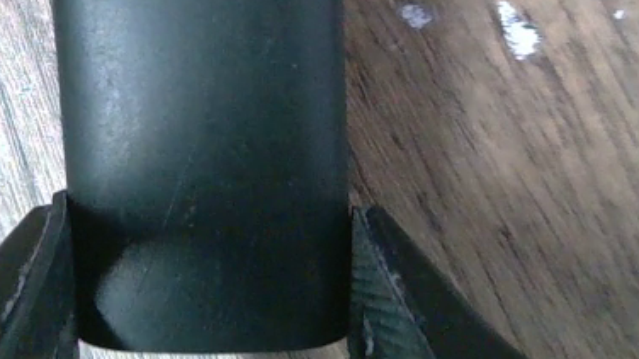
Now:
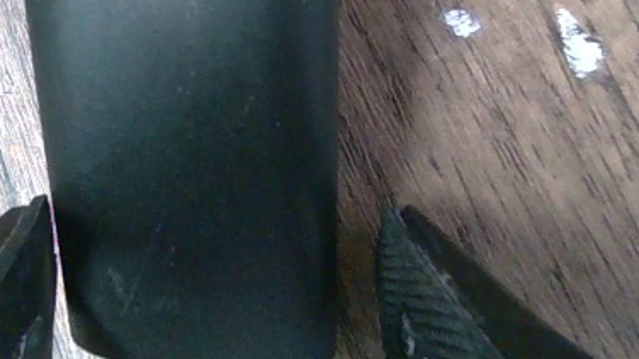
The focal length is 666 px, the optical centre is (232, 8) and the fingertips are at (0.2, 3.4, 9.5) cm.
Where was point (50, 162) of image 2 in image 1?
[68, 142]
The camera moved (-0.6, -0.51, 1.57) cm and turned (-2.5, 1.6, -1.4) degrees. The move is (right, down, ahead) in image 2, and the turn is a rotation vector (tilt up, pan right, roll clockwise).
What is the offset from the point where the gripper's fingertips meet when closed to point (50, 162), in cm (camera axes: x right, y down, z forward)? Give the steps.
In image 1: (68, 142)
Lens distortion: small
Without the rotation = (68, 142) rotated by (2.5, -1.6, 1.4) degrees = (47, 109)
Disparity in y = 109 - 162 = -53 px
Pixels from centre = 109 - 8 = 101 px
Depth = (focal length × move down - pixels from centre × move ahead) / disparity = (666 × (-0.51) - 101 × 1.57) / (-53) = (-339.66 - 158.57) / (-53) = -498.23 / (-53) = 9.4 cm
Right of the camera = (x - centre x) × depth / focal length = (50 - 232) × 9.4 / 666 = -2.6 cm
Down from the camera = (y - centre y) × depth / focal length = (162 - 8) × 9.4 / 666 = 2.2 cm
Offset = (right, down, depth) - fingertips = (-2.6, 2.2, 9.4) - (0.2, 3.4, 9.5) = (-2.8, -1.2, -0.1) cm
Is that point where the fingertips would close? maybe
